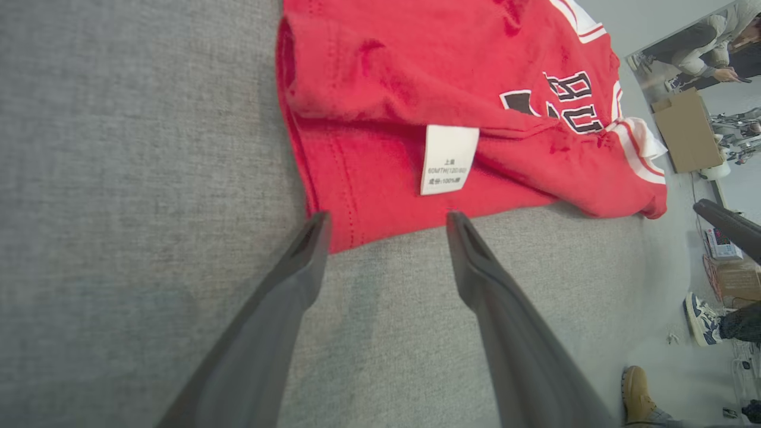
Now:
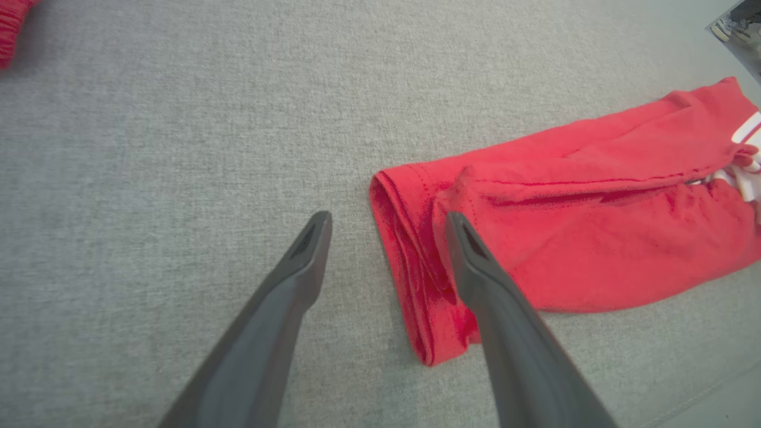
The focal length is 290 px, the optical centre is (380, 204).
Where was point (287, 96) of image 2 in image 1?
[147, 65]
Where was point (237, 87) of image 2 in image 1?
[62, 39]
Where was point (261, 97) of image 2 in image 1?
[103, 61]
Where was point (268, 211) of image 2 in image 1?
[94, 248]
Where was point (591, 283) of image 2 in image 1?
hidden
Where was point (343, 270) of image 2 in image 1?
[208, 329]
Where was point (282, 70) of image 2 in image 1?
[145, 22]
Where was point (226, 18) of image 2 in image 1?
out of view
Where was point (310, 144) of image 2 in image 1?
[175, 146]
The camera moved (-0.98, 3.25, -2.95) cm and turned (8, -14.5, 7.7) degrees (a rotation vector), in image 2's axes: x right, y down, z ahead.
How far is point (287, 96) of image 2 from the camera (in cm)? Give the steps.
Same point in image 1: (147, 65)
Lens distortion: too large to triangulate
Estimated depth ≈ 14.9 cm
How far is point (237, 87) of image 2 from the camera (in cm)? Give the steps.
Same point in image 1: (62, 39)
Lens distortion: too large to triangulate
Estimated depth ≈ 14.3 cm
